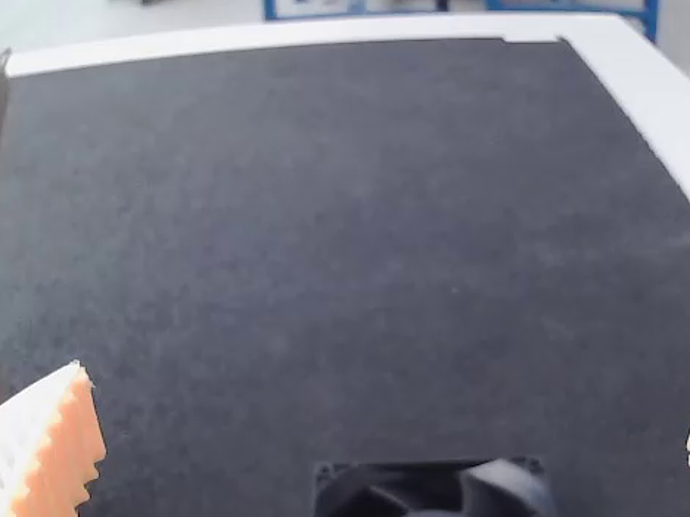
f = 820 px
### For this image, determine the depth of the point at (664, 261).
48.3 centimetres

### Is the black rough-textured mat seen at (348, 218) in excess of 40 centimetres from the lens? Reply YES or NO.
YES

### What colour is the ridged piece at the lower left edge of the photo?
It is orange, looking pale or white where the light hits it.

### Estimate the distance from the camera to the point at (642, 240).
50.6 centimetres

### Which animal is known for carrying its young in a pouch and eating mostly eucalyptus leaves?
The koala.

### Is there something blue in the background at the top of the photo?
Yes, there is.

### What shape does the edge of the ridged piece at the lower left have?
It has a jagged, zigzag edge like a row of teeth.

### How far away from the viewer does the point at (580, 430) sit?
36.1 centimetres

